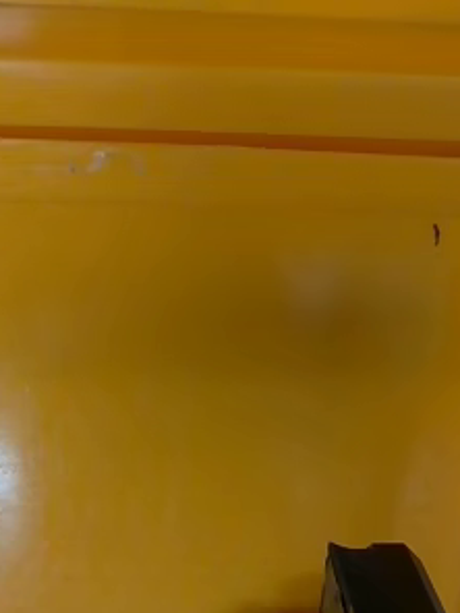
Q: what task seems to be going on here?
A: not clear, maybe moving near a yellow-orange surface
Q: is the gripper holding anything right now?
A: no, it doesn't look like it's holding anything that can be seen.
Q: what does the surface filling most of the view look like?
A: a smooth, shiny yellow-orange panel
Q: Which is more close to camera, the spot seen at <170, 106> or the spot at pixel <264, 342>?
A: The spot seen at <170, 106>.
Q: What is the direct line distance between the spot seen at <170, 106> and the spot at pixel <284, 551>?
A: 8.0 inches.
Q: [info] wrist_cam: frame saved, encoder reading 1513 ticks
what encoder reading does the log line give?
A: the log gives an encoder reading of 1513 ticks.
